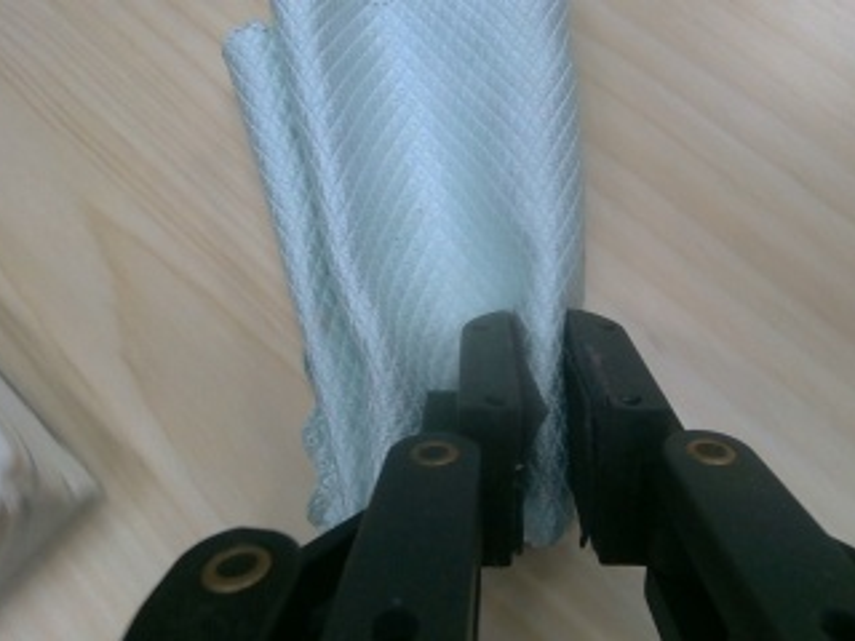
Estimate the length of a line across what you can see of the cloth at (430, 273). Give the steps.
True size ≈ 5.3 cm
Opposite edges: (287, 273), (581, 273)
Size in the image = 581 - 287 = 294 px
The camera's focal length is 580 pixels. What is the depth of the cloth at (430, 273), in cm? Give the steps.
Depth = focal length × true size / size in the image = 580 × 5.3 / 294 = 10.5 cm
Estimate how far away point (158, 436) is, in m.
0.118
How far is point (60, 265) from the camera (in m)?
0.130
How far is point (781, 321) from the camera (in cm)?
12.0
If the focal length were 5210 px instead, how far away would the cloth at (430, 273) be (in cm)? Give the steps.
Depth = focal length × true size / size in the image = 5210 × 5.3 / 294 = 93.9 cm
